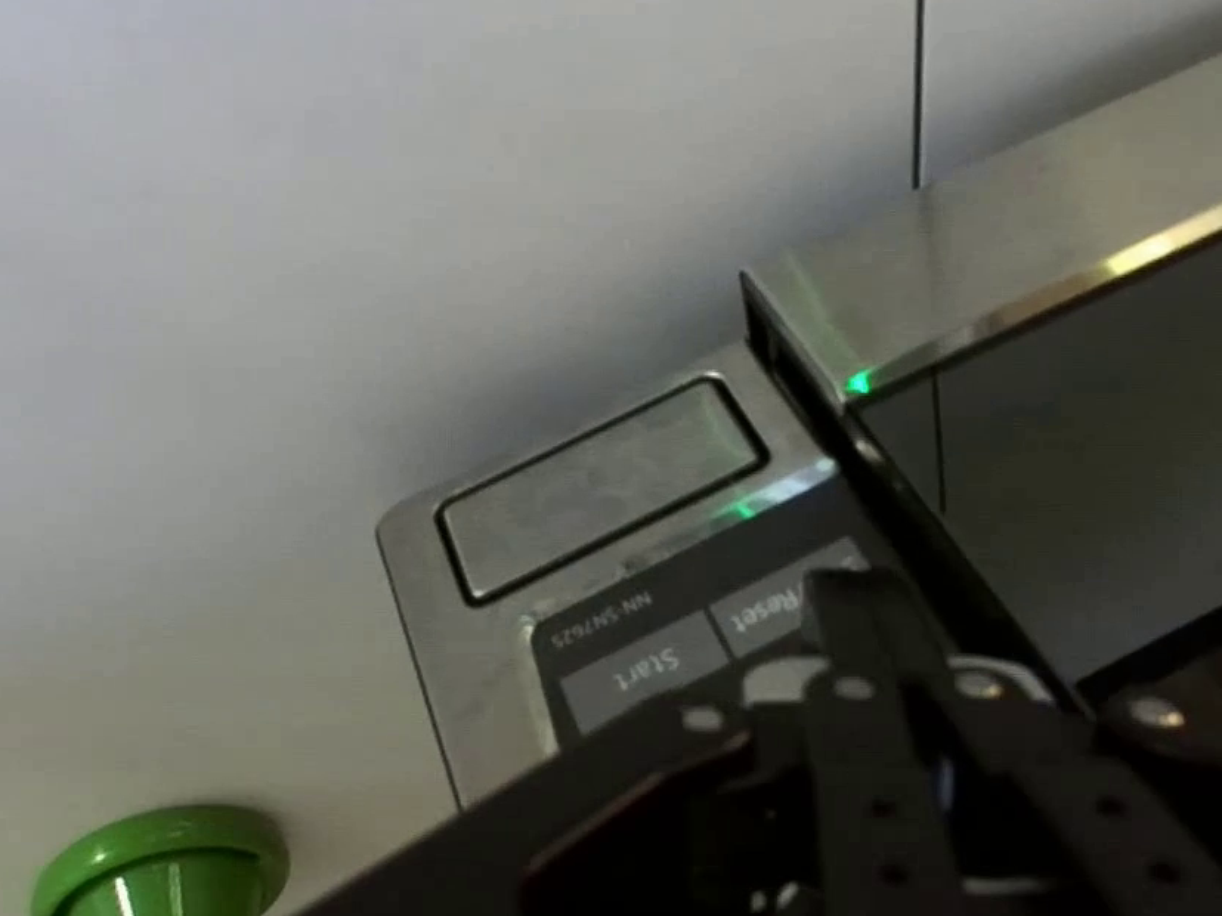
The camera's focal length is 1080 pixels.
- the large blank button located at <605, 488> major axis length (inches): 2.6
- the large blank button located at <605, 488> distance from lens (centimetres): 21.4
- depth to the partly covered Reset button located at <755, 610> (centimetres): 19.2
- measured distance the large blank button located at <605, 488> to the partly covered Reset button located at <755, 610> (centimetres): 4.2
